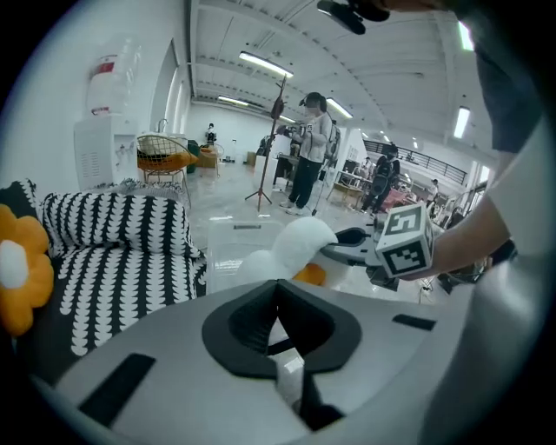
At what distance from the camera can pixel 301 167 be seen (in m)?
1.612

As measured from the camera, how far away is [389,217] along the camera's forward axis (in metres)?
0.169

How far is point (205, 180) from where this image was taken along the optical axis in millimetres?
2362

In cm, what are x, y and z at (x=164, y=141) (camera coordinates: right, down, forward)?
(-80.8, -55.3, 68.8)

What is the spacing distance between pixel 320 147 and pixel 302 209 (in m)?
0.896

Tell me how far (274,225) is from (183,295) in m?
0.637

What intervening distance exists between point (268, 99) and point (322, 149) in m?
4.321

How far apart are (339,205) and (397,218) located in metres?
3.049

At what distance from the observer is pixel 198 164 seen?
10.689 feet

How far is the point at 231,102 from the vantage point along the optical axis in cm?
386.3

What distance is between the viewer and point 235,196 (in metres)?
1.884

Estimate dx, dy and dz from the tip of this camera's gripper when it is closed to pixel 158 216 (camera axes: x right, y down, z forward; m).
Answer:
(-0.335, -0.056, 0.180)

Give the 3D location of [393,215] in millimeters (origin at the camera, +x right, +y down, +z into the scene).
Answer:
(181, -3, 165)

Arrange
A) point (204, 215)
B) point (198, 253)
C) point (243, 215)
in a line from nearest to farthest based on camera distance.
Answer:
point (198, 253)
point (204, 215)
point (243, 215)

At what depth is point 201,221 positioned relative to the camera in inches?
44.74

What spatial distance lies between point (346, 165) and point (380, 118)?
2.138 m

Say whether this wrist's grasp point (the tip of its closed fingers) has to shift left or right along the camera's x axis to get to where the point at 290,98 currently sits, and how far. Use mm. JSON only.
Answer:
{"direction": "right", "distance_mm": 462}

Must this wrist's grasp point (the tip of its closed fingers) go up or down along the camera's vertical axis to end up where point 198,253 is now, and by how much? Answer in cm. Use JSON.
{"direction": "down", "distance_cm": 7.0}

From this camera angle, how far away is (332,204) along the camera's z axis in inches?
109.61

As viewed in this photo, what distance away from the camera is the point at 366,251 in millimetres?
186

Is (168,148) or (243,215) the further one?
(243,215)

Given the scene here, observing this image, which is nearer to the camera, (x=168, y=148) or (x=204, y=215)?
(x=168, y=148)

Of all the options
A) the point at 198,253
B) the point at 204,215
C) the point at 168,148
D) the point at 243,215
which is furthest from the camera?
the point at 243,215

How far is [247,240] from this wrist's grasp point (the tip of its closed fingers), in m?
0.704

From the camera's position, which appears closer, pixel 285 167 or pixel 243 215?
pixel 243 215

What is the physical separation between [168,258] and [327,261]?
16.44 inches

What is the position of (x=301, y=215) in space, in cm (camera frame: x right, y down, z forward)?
(33.6, -3.7, 178.6)
